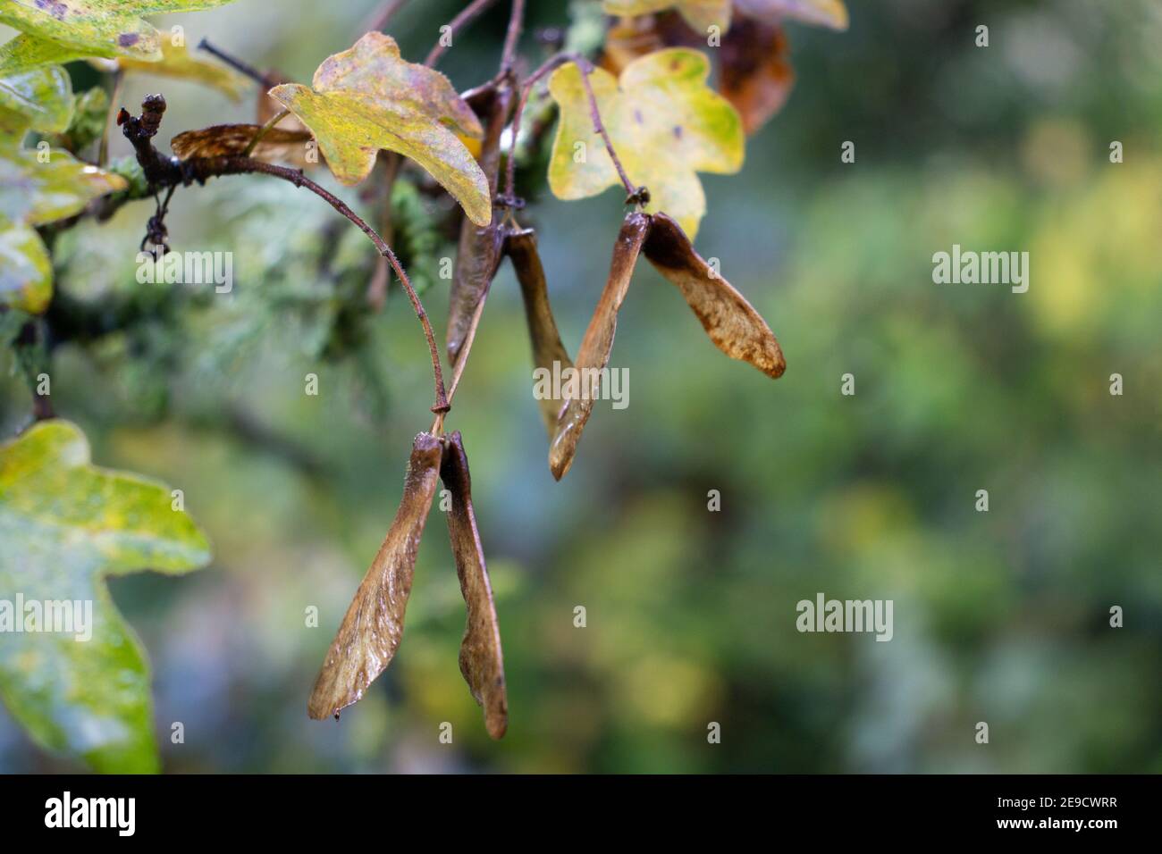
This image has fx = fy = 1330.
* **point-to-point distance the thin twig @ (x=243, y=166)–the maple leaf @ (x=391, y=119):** 1.9 cm
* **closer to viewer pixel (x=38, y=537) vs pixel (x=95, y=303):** pixel (x=38, y=537)
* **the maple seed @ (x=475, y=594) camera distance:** 12.0 cm
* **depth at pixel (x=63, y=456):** 13.3 cm
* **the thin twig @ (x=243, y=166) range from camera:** 13.8 cm
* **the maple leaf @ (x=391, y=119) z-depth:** 13.0 cm
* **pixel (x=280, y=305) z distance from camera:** 18.9 cm
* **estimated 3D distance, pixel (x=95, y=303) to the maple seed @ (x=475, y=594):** 9.9 cm
